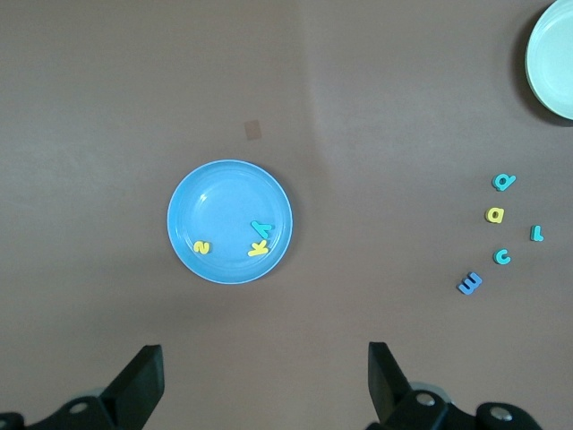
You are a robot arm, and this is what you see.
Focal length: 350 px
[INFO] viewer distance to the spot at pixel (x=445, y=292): 23.1 inches
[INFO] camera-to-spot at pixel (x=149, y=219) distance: 22.6 inches
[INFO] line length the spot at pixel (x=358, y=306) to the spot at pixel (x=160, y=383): 18.9 inches
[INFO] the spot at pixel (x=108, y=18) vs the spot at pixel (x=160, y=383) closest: The spot at pixel (x=160, y=383)
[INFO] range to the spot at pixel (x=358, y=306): 23.2 inches
